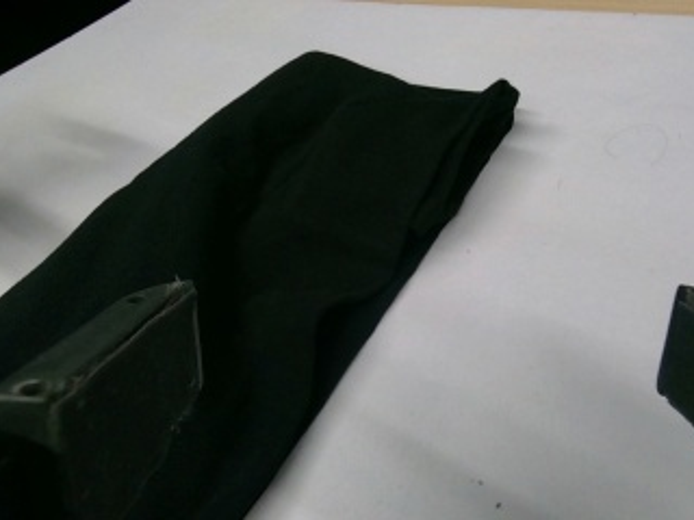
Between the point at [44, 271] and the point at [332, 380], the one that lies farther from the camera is the point at [44, 271].
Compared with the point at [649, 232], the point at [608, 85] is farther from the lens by 7.5cm.
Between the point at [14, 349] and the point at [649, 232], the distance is 28.9cm.
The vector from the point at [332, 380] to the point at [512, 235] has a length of 10.5cm.
